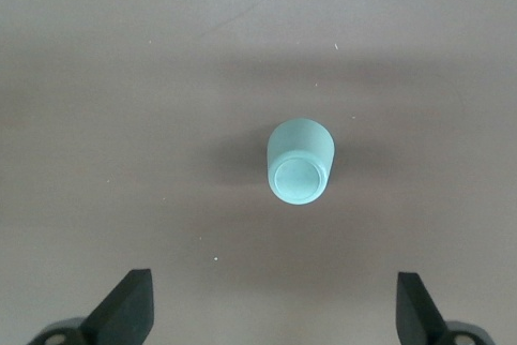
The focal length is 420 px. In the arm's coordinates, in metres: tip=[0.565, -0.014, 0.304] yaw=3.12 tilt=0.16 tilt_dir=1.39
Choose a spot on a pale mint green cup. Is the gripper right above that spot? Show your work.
Pale mint green cup: pixel (300, 145)
Going straight down, the gripper lands at: (300, 111)
Gap right in the image ≈ 0.001 m
Gap up in the image ≈ -0.019 m
Image right, in the arm's axes = (cos(yaw), sin(yaw)) = (cos(3.12), sin(3.12)) = (-1.000, 0.022)
Image up, in the arm's axes = (-sin(yaw), cos(yaw)) = (-0.022, -1.000)
Move = gap right × image right + gap up × image up = 0.001 × (-1.000, 0.022) + (-0.019) × (-0.022, -1.000) = (-0.001, 0.019) m
Target = tip + move = (0.565, -0.014) + (-0.001, 0.019) = (0.564, 0.005) m
Length of the move = √((-0.001)² + 0.019²) = 0.019 m
Lined up (within 0.02 m)? 0.019 < 0.02, so yes
